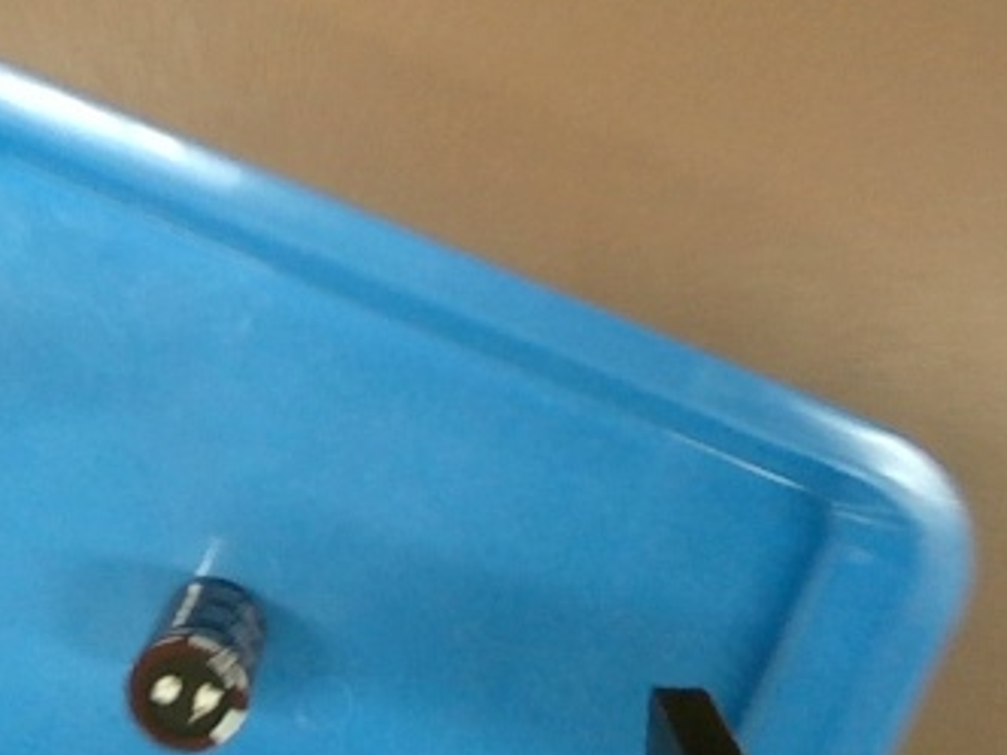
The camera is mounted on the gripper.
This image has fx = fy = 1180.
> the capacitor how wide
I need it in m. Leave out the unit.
0.027
